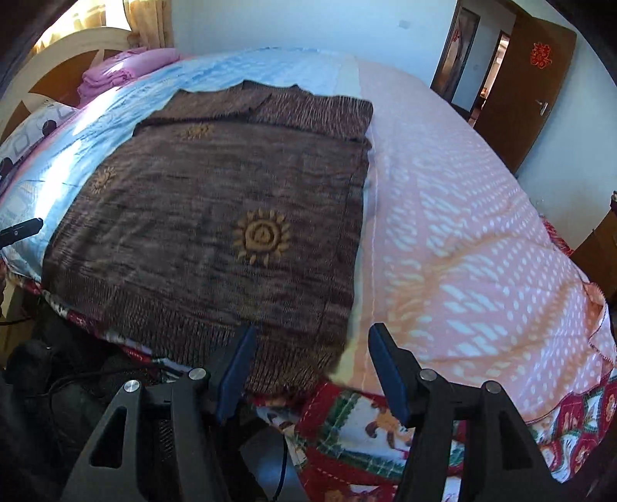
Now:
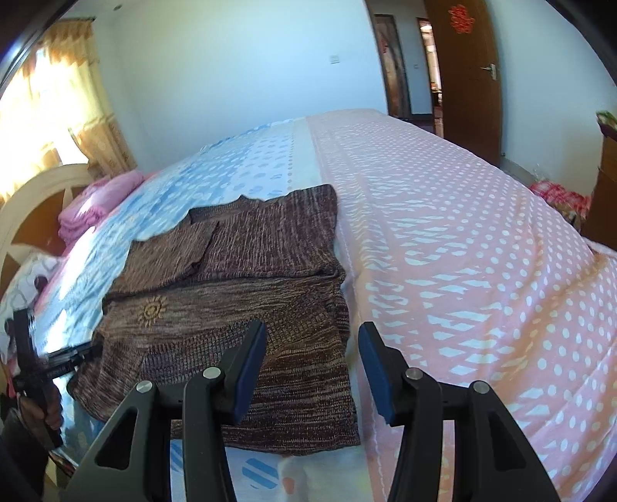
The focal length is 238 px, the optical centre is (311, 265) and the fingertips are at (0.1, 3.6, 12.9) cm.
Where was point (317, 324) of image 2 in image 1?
[345, 163]
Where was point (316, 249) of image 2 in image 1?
[352, 129]
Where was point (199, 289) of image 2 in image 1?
[249, 125]
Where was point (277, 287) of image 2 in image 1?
[318, 138]
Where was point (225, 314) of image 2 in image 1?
[272, 141]
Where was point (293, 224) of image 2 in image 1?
[338, 112]
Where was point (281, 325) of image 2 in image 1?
[319, 156]
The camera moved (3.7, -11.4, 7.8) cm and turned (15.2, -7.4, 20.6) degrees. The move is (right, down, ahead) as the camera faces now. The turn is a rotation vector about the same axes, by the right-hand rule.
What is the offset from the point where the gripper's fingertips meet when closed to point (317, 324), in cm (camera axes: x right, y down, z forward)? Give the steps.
Match in image 1: (345, 163)
Lens distortion: too large to triangulate
Estimated depth ≈ 19.0 cm
Right of the camera = (x − centre x) × depth ÷ focal length = (317 − 311) × 19.0 ÷ 238 = 0.5 cm
Down from the camera = (y − centre y) × depth ÷ focal length = (324 − 265) × 19.0 ÷ 238 = 4.7 cm
From the fingertips = (right, down, depth) − fingertips = (0.5, 4.7, 19.0) − (0.1, 3.6, 12.9) = (0.4, 1.1, 6.1) cm
Between the fingers? no
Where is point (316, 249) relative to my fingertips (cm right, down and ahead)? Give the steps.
Match in image 1: (352, 129)
Lens distortion: too large to triangulate
Estimated depth ≈ 26.4 cm
Right of the camera = (x − centre x) × depth ÷ focal length = (316 − 311) × 26.4 ÷ 238 = 0.6 cm
Down from the camera = (y − centre y) × depth ÷ focal length = (249 − 265) × 26.4 ÷ 238 = -1.8 cm
From the fingertips = (right, down, depth) − fingertips = (0.6, -1.8, 26.4) − (0.1, 3.6, 12.9) = (0.5, -5.4, 13.5) cm
Between the fingers? no
